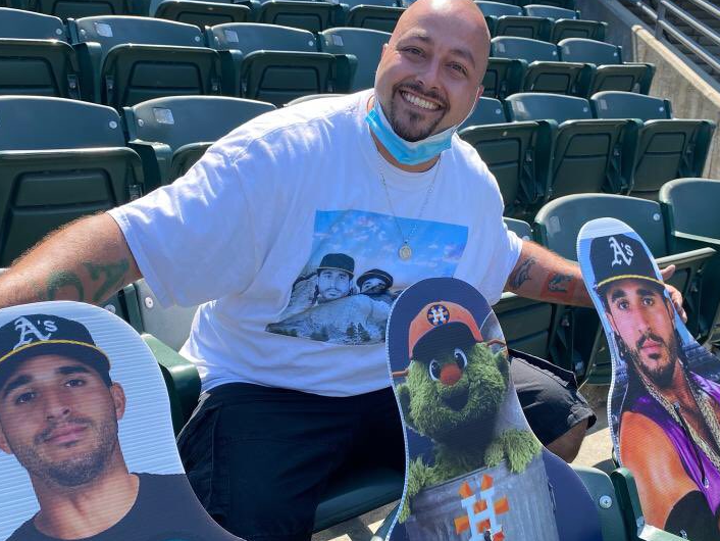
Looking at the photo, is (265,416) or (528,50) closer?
(265,416)

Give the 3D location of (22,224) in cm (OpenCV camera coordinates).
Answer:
(-100, -14, 251)

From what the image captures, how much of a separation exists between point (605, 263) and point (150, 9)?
4.63 meters

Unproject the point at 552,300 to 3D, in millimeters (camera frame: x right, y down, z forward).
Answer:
(514, 80, 2131)

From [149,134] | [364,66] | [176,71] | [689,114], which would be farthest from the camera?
[689,114]

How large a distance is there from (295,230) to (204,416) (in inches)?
16.8

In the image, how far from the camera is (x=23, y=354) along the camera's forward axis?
3.24ft

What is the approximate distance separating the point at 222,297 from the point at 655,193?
3642 millimetres

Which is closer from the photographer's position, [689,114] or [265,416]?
[265,416]

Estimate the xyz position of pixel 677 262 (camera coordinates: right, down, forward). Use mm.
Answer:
(1092, -28, 2715)

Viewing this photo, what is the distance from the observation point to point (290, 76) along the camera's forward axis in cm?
441

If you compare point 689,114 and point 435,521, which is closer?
point 435,521

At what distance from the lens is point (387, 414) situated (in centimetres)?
179

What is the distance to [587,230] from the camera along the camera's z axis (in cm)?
191

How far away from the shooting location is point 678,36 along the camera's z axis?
22.4 feet

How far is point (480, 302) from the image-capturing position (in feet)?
4.96

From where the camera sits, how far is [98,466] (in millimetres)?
979

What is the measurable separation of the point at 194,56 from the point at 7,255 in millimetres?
1816

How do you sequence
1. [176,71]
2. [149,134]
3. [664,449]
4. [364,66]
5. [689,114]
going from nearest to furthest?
[664,449] < [149,134] < [176,71] < [364,66] < [689,114]

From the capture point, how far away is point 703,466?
1.70m

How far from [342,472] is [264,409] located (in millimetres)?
245

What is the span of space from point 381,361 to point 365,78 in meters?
3.46

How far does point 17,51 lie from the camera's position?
3683mm
